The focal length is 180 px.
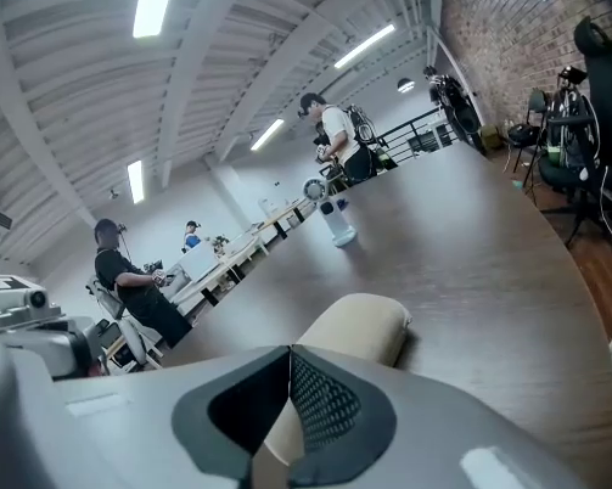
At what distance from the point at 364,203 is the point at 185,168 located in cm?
473.0

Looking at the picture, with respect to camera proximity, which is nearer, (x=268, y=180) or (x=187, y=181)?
(x=187, y=181)

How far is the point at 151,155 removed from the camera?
254.2cm

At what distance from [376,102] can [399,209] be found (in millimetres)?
5886

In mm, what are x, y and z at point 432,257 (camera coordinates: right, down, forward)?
(186, 16, 244)

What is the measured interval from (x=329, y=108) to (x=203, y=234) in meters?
3.711

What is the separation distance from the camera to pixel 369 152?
1.570m

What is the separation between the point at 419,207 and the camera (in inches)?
15.50

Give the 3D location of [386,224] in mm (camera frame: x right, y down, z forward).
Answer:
(187, -48, 416)

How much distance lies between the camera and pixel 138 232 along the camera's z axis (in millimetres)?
2952

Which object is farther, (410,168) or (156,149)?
(156,149)

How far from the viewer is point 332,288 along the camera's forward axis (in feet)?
1.046

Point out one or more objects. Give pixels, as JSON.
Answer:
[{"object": "case", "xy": [357, 322]}]

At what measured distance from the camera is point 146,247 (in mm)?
3036

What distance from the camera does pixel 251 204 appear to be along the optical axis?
4748 mm

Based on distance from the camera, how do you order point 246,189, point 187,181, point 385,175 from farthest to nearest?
point 246,189 > point 187,181 > point 385,175

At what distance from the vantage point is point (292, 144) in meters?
5.823

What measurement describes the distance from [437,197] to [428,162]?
0.402 metres
